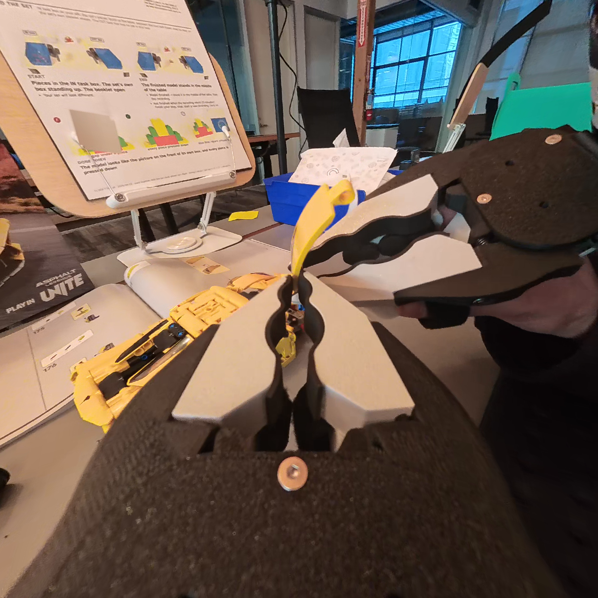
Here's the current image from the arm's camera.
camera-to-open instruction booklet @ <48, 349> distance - 29.4cm.
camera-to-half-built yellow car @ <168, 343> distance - 21.1cm.
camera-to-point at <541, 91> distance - 89.1cm.
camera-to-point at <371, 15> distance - 330.7cm.
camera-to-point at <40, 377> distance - 26.2cm.
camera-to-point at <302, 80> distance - 438.6cm.
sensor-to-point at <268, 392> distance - 7.0cm.
